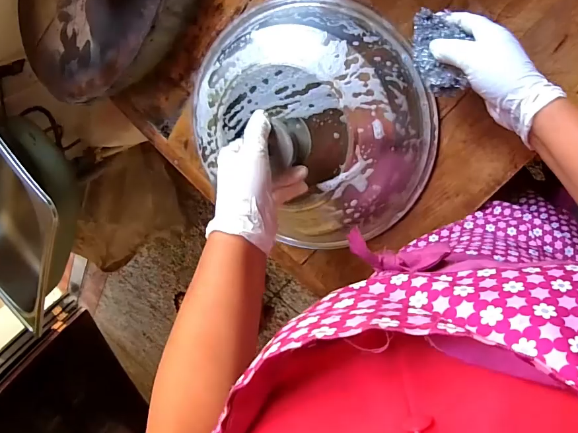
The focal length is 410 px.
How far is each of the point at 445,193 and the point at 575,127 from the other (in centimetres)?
22.9

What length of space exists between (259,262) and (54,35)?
1.776 feet

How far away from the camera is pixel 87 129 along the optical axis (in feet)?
3.272

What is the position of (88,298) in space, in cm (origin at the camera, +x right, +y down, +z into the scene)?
(-121.4, 47.7, 218.7)

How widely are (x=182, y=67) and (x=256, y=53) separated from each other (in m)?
0.173

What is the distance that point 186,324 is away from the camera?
31.6 cm

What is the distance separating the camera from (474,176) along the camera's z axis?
1.445 ft

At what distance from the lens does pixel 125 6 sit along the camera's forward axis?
464 mm

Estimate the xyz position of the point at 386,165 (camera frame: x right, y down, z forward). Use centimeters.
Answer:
(10.4, -5.5, 42.7)

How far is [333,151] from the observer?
0.423 meters

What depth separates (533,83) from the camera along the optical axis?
10.51 inches

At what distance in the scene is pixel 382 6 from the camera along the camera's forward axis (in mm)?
409

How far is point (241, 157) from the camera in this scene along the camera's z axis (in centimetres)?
37.8

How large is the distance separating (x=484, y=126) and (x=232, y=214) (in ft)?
0.964

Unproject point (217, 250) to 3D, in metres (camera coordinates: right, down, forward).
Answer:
(-0.060, 0.028, 0.336)

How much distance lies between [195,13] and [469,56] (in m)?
0.377

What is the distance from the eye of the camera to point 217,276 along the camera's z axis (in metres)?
0.325
